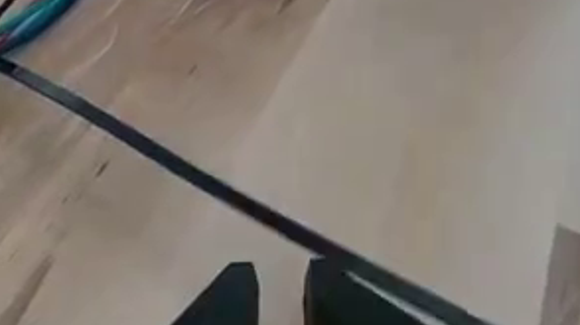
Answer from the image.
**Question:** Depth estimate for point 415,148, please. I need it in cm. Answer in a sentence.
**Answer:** From the lens, point 415,148 is about 20.3 centimetres away.

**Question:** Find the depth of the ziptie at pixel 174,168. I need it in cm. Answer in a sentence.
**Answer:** The estimated depth of the ziptie at pixel 174,168 from the camera is 18.5 centimetres.

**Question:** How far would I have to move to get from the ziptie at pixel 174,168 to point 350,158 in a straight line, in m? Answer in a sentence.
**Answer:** Measured point to point, the ziptie at pixel 174,168 and point 350,158 are 0.053 metres apart.

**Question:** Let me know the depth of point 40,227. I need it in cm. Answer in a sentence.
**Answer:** From the viewpoint of this photo, point 40,227 is 16.7 centimetres away.

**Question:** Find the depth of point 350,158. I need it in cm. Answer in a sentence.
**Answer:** The distance from the camera to point 350,158 is 19.7 centimetres.

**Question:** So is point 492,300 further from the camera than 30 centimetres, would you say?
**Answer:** no

